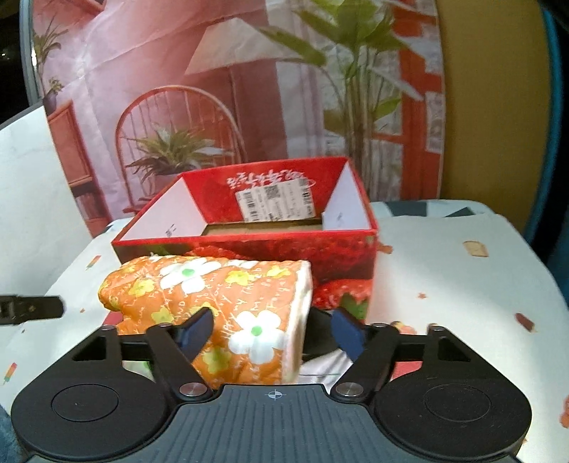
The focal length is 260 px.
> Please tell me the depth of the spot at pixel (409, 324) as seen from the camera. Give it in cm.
About 28.3 centimetres.
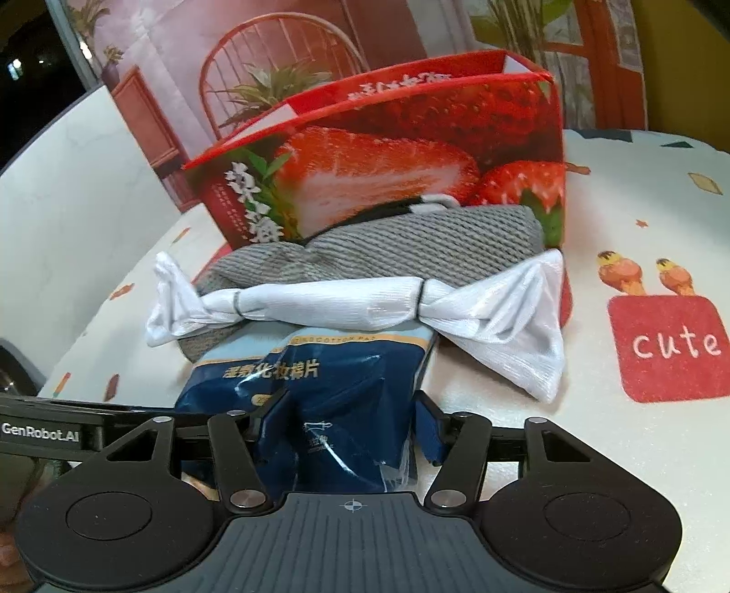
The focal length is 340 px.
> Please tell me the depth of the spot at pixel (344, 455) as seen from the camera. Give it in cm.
About 12.3 centimetres.
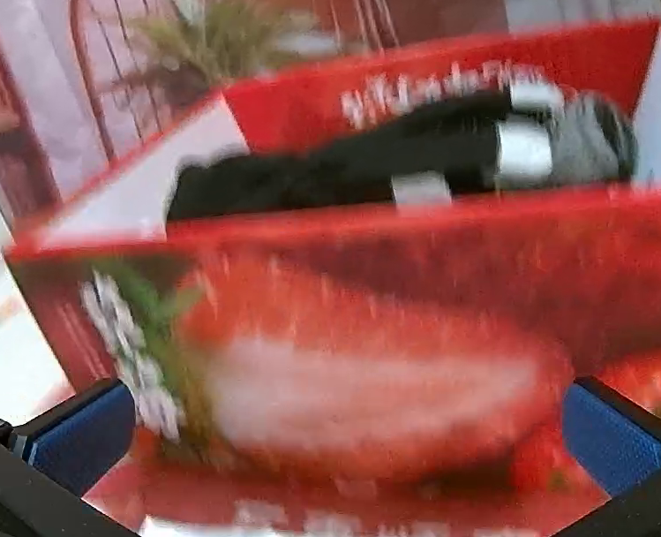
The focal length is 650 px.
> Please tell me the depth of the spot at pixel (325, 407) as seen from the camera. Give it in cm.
About 25.5 centimetres.
